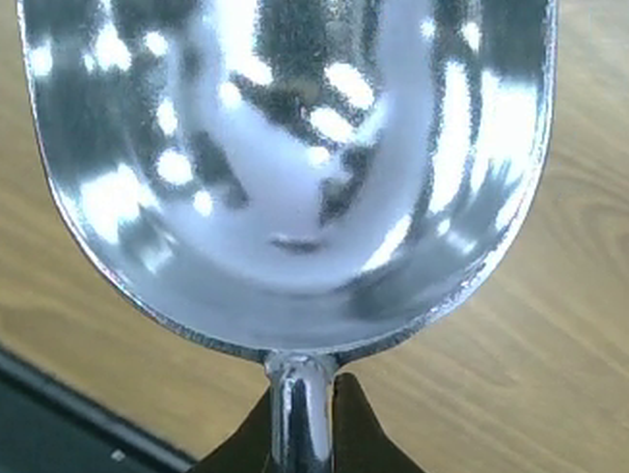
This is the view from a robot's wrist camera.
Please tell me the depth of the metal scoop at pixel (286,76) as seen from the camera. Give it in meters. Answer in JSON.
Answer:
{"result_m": 0.104}
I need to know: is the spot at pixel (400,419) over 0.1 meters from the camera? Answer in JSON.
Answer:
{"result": true}
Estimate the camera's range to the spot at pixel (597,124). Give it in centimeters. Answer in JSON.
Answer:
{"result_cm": 27.2}
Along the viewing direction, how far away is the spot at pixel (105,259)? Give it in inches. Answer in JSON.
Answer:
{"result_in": 4.2}
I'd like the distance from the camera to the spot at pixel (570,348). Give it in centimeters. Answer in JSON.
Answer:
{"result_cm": 30.7}
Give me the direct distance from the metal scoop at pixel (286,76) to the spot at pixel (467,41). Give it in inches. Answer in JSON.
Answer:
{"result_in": 1.0}
